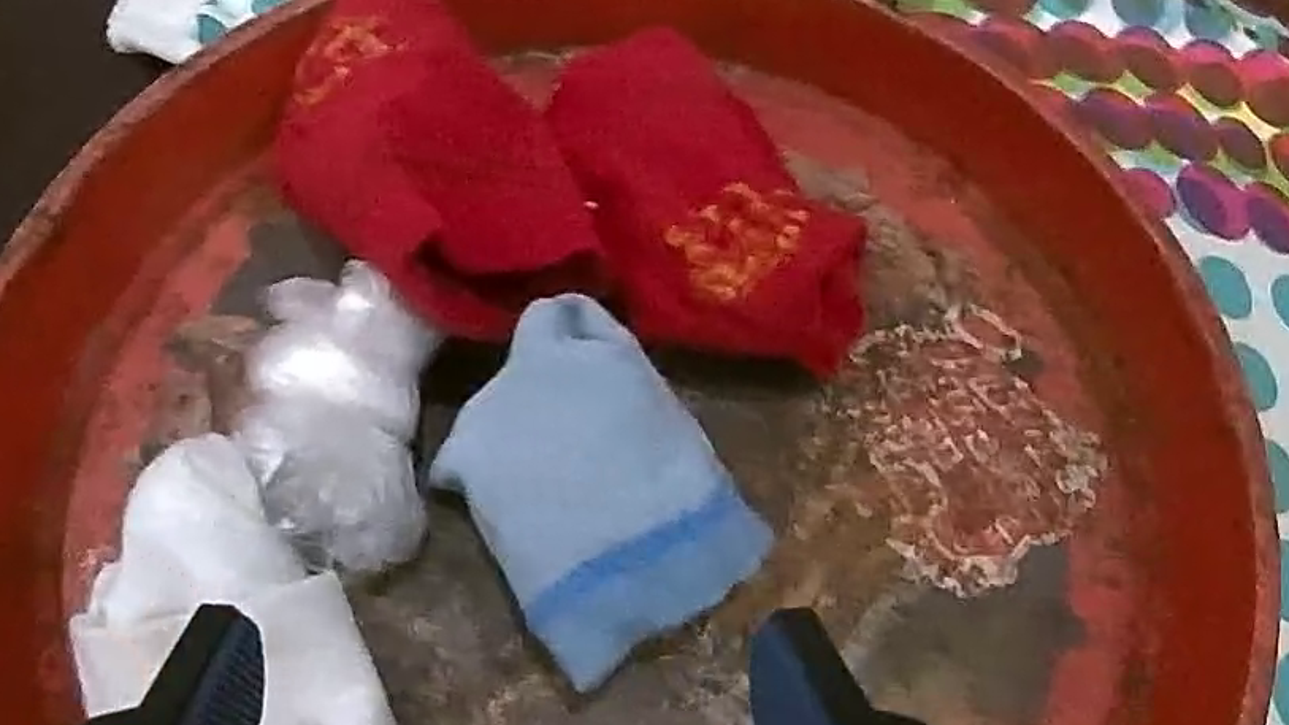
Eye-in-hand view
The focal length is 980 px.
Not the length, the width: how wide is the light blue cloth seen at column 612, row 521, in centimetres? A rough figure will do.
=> 5 centimetres
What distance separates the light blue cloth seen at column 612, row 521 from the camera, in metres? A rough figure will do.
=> 0.19 metres
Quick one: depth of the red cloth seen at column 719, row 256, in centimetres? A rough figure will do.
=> 22 centimetres
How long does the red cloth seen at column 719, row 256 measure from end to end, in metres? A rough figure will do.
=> 0.10 metres
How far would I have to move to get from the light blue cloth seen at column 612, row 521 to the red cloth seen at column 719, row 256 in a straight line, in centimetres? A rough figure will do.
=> 7 centimetres
